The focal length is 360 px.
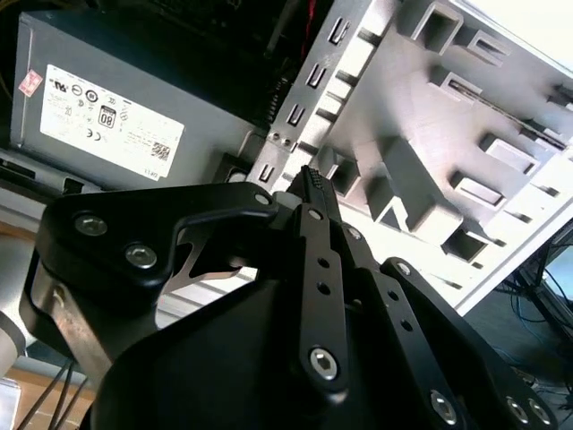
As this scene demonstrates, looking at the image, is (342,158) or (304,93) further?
(342,158)

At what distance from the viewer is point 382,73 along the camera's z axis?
1.071 ft

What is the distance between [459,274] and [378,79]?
0.28m

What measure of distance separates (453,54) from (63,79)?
306mm

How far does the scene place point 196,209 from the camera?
9.8 cm

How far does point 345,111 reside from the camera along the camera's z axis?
0.35 m

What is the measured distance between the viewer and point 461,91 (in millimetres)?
309

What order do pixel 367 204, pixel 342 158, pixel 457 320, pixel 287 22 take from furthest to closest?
pixel 367 204, pixel 342 158, pixel 287 22, pixel 457 320

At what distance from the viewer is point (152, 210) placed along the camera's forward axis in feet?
0.30

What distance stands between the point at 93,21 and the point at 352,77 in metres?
0.22

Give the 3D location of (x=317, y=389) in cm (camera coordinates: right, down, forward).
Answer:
(0.5, 3.0, 6.1)

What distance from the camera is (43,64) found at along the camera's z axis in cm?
18.9

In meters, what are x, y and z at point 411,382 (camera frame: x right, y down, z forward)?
(0.025, 0.034, 0.070)

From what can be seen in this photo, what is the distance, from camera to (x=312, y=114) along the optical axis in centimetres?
18.3

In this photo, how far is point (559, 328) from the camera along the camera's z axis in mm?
1001

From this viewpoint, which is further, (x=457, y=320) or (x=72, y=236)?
(x=457, y=320)

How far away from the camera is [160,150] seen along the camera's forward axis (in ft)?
0.70

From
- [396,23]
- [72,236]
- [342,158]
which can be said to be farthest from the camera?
[342,158]

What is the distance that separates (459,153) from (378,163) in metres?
0.08

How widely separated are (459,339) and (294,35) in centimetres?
15.3

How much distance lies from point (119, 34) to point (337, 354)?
0.23 m

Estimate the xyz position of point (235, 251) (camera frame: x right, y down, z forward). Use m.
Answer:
(-0.016, 0.012, 0.113)

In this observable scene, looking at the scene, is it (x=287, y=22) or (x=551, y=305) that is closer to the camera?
(x=287, y=22)
